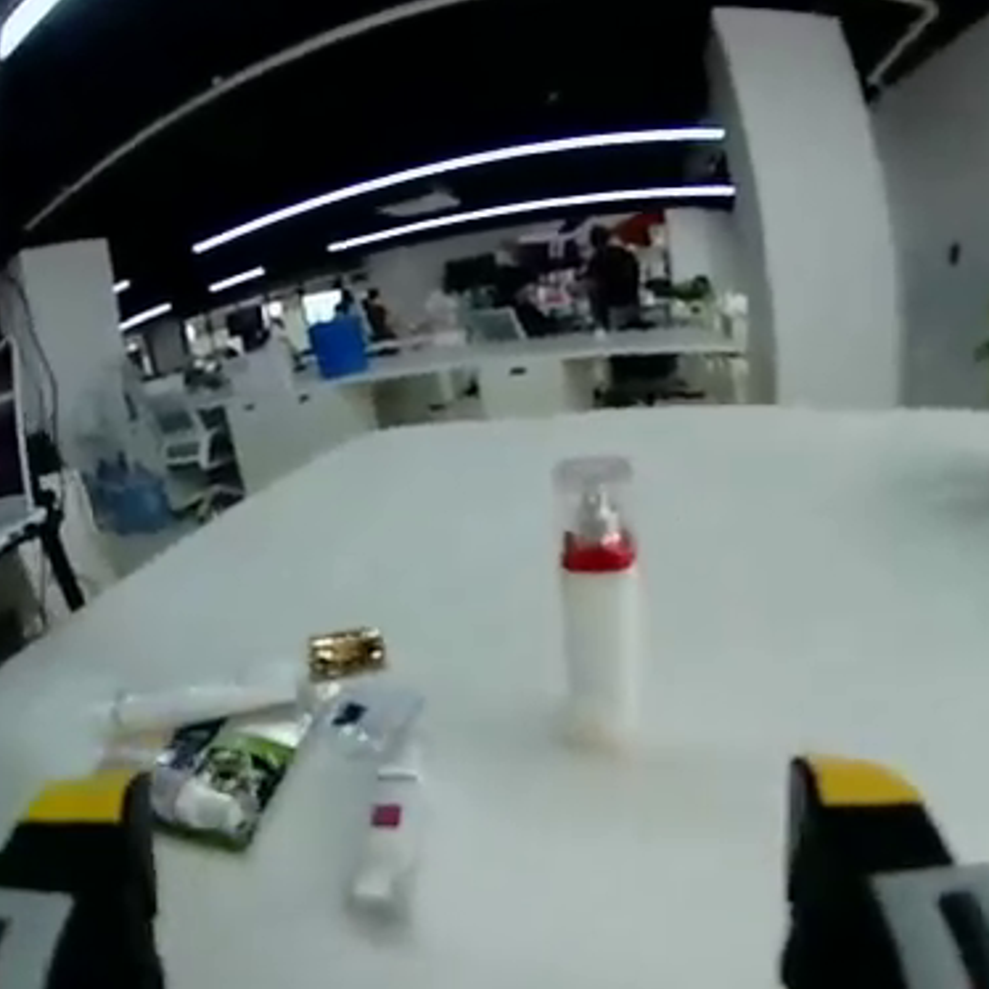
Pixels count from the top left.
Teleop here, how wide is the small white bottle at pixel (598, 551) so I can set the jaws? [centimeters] 4.0 cm.
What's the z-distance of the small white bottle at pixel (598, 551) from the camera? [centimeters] 26.5 cm.
